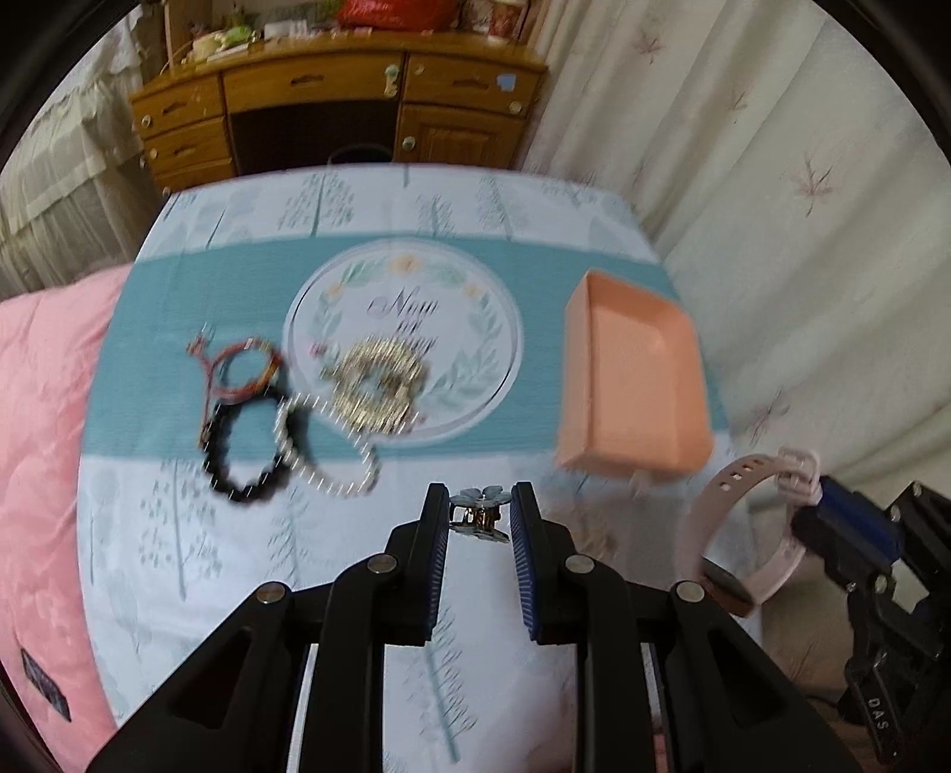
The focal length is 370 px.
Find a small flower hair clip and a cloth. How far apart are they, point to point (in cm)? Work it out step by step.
Small flower hair clip: at (479, 515), depth ~ 12.8 cm
Cloth: at (179, 536), depth ~ 19.6 cm
Difference in the image plane ~ 23.2 cm
Depth difference = 19.6 - 12.8 = 6.8 cm
Total distance = sqrt(difference in the image plane**2 + depth difference**2) = sqrt(23.2**2 + 6.8**2) = 24.2 cm
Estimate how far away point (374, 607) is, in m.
0.067
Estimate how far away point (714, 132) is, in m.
0.309
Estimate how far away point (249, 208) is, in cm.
32.2
